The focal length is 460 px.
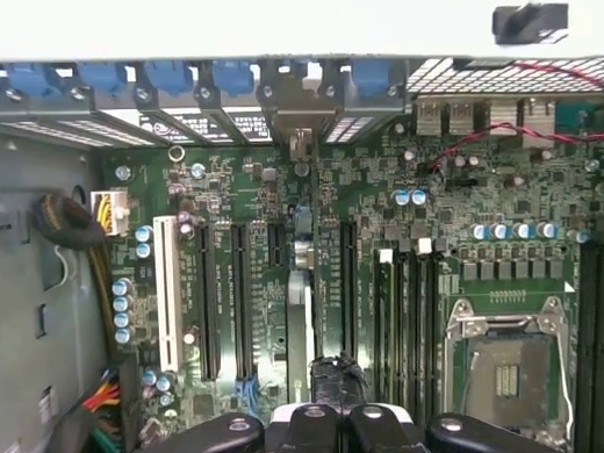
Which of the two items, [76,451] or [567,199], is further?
[567,199]

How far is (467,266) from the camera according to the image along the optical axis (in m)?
0.26

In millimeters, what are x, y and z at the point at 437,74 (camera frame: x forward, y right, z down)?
(190, 56, -63)

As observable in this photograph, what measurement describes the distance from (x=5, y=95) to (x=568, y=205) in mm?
280

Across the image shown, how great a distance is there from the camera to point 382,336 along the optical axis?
0.27m

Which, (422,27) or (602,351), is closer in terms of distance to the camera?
(422,27)

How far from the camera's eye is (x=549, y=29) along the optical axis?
0.364 feet

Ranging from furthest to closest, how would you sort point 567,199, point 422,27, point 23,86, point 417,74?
point 567,199
point 417,74
point 23,86
point 422,27

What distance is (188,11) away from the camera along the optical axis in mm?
108

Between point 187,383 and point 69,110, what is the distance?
17.4cm

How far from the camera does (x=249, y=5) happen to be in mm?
108

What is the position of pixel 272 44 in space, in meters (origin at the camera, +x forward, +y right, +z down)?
(0.109, -0.007, -0.043)

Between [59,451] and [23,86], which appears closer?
[23,86]

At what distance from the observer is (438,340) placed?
0.27m

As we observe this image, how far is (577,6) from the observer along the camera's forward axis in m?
0.11

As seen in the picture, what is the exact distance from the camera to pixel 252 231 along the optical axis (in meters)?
0.26

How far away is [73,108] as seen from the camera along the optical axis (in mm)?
150

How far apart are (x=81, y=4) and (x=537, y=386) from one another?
293 millimetres

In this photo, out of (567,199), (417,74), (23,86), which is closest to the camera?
(23,86)

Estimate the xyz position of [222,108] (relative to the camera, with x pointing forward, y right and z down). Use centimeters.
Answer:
(15.4, -2.7, -3.9)

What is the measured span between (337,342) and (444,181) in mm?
111

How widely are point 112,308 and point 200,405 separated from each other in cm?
7.6

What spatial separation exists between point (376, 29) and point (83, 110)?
0.323 ft
